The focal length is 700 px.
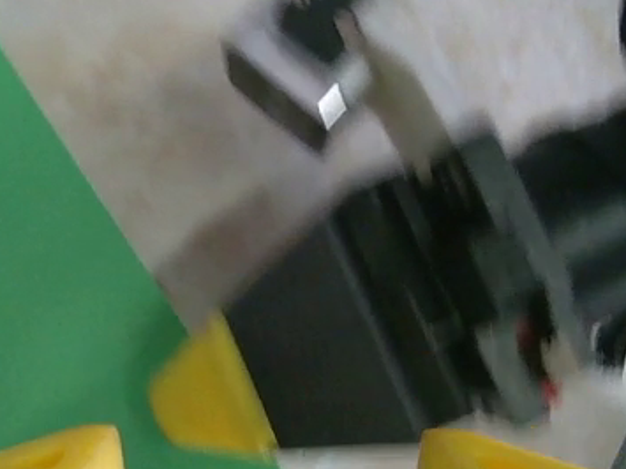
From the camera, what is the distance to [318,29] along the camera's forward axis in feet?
0.61

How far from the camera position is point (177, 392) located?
0.571ft

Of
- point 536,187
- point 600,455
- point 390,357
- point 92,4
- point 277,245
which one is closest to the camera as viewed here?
point 390,357

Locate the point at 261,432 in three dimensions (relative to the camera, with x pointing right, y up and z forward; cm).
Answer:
(-1.2, -4.5, 16.0)

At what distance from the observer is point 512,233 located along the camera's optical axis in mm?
152

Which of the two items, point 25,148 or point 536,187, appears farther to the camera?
point 25,148

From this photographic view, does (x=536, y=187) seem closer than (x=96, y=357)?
Yes

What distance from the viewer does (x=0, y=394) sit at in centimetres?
18.5

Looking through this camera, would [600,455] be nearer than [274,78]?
No

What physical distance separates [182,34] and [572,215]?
150 millimetres

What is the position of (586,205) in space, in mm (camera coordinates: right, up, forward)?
(68, 7, 178)

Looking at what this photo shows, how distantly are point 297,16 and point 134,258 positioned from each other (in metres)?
0.09

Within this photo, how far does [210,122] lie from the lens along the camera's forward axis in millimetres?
249

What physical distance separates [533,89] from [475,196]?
27.2cm

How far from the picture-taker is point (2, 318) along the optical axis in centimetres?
18.9

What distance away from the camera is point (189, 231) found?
0.23 meters

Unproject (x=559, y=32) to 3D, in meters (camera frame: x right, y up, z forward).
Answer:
(0.153, 0.126, 0.436)

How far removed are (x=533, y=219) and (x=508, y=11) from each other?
285 millimetres

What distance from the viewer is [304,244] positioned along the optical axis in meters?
0.16

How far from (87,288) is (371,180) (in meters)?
0.09

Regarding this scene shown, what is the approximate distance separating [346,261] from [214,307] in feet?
0.28

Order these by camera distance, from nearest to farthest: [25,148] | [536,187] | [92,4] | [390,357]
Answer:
[390,357]
[536,187]
[25,148]
[92,4]

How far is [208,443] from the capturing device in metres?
0.17
